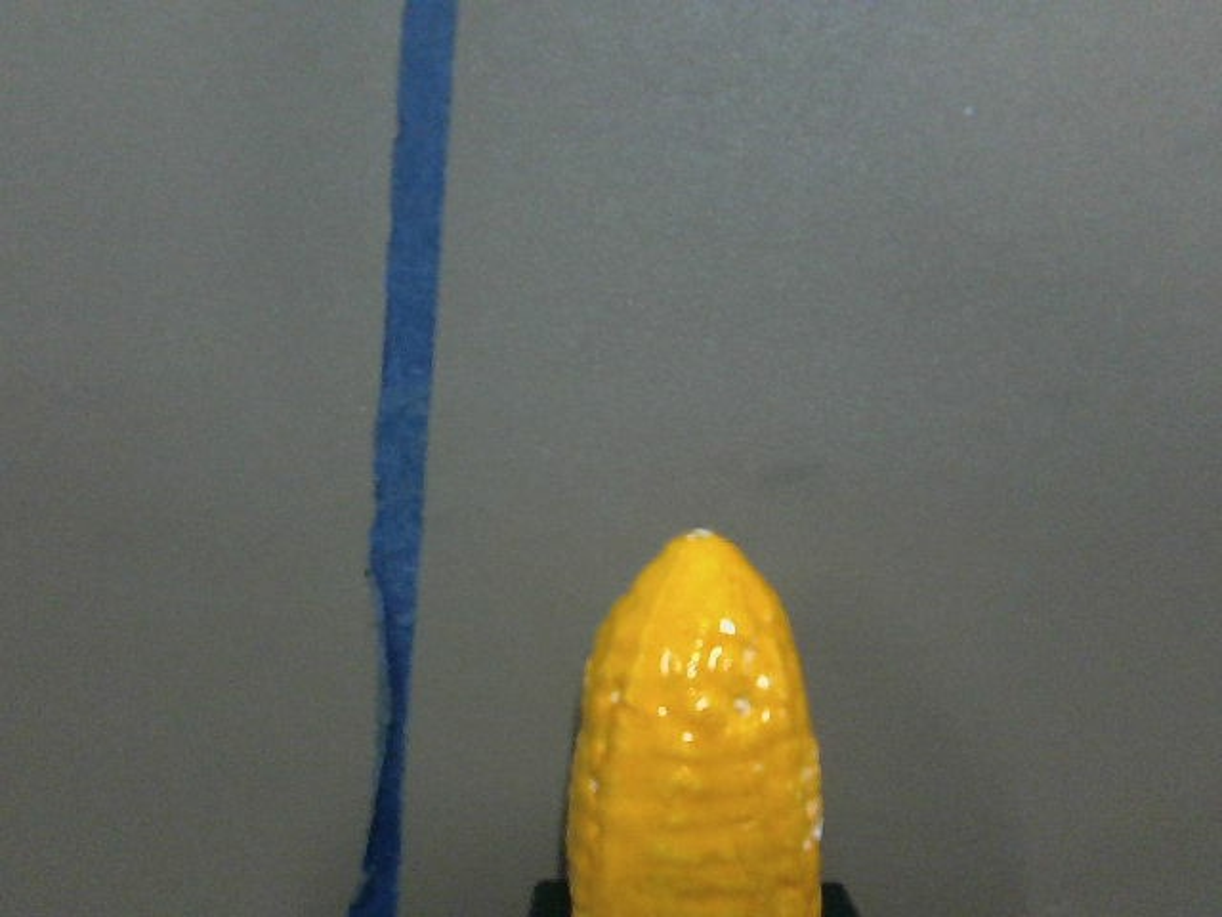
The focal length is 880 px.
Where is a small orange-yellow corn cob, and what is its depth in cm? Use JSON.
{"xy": [694, 784], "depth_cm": 11.9}
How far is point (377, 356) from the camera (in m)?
0.159
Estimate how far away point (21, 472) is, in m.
0.164
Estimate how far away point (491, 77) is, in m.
0.155
